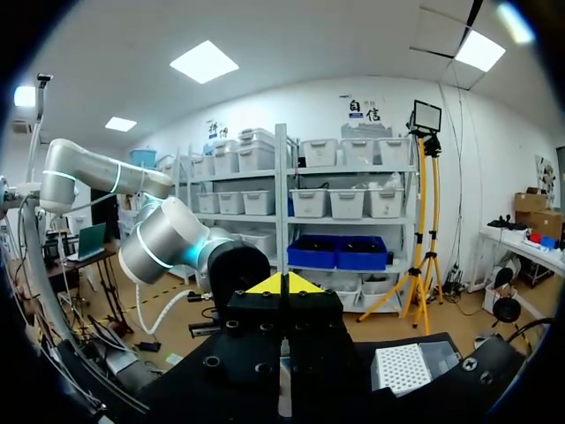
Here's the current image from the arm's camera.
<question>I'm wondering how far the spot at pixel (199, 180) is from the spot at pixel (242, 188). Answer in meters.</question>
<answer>0.554 meters.</answer>
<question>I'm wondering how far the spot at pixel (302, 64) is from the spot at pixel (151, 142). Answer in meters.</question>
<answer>3.464 meters.</answer>
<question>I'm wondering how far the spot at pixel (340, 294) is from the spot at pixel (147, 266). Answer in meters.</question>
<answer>1.488 meters.</answer>
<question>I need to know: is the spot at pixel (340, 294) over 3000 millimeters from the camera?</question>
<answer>No.</answer>
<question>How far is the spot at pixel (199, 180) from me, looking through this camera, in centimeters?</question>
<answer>193.6 centimeters.</answer>
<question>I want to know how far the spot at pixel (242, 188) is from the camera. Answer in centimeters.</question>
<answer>228.6 centimeters.</answer>
